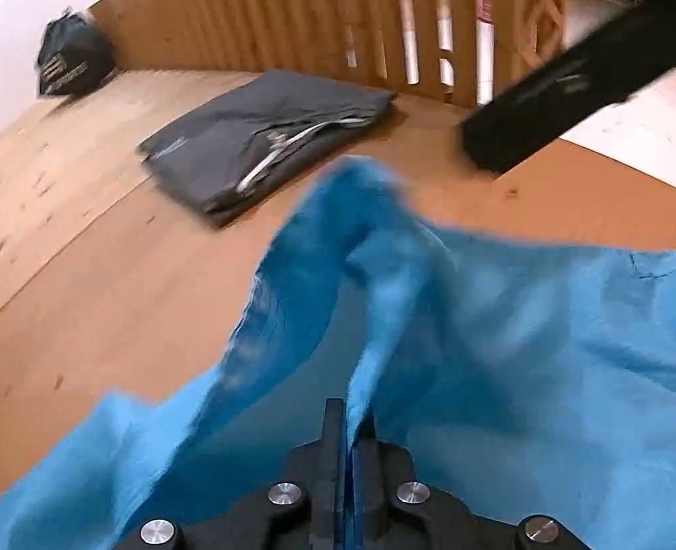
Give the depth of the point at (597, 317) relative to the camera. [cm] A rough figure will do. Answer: 21 centimeters or so.
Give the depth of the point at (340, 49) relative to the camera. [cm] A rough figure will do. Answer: 53 centimeters or so.
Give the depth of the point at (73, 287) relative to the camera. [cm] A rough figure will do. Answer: 37 centimeters or so.
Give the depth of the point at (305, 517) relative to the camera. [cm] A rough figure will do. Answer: 7 centimeters or so.
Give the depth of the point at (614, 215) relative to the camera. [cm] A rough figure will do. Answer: 31 centimeters or so.
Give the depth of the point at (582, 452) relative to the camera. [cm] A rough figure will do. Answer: 17 centimeters or so.
